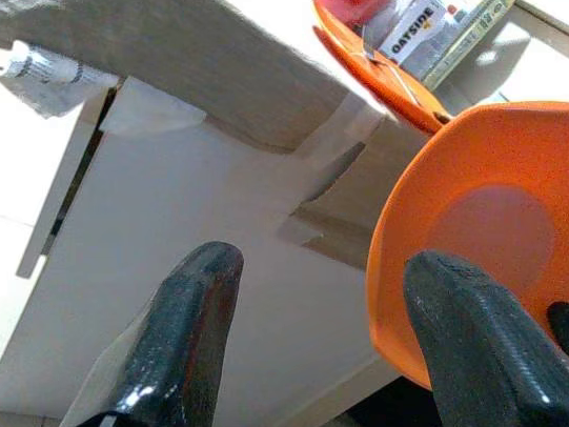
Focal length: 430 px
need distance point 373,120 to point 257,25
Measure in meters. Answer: approximately 0.147 m
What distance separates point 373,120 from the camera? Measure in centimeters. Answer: approximately 42.3 cm
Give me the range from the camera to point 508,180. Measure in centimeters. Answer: approximately 28.0 cm
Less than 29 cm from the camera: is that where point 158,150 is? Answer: no
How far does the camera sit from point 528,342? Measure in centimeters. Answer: approximately 6.3 cm
